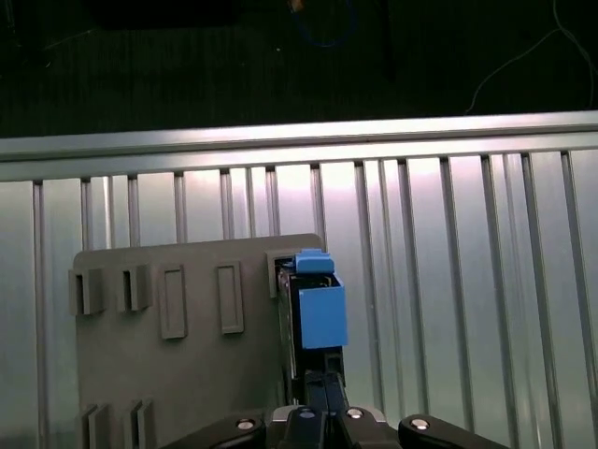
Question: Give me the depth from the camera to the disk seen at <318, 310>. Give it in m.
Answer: 0.16

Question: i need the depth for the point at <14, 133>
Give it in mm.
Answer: 1083

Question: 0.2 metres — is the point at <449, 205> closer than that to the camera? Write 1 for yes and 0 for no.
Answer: 0

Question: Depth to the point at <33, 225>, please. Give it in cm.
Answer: 30

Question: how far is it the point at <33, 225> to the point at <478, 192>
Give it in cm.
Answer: 39

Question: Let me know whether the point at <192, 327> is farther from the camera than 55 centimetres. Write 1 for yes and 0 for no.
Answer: 0

